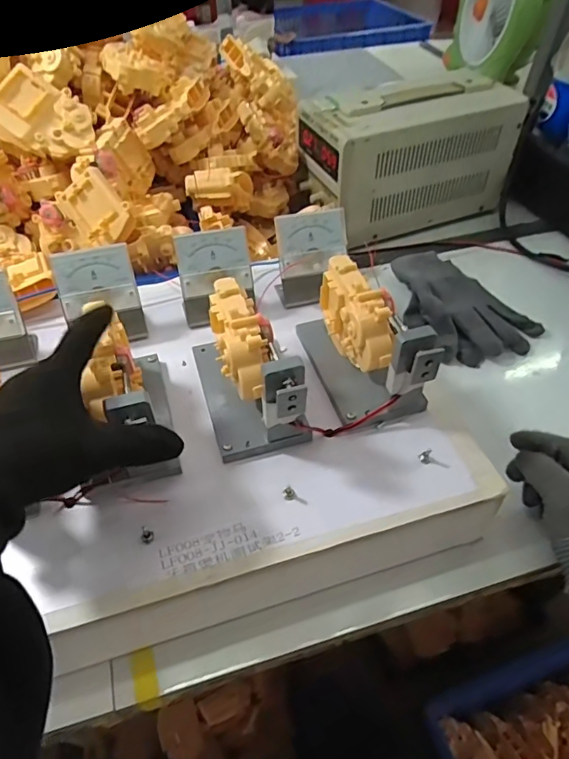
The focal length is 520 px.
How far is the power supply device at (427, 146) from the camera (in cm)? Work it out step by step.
Opposite edges: (298, 119), (525, 119)
Physical size ≈ 29.5 cm
Apparent size = 525 - 298 = 227 px
Depth = focal length · physical size / apparent size = 520 · 29.5 / 227 = 67.6 cm
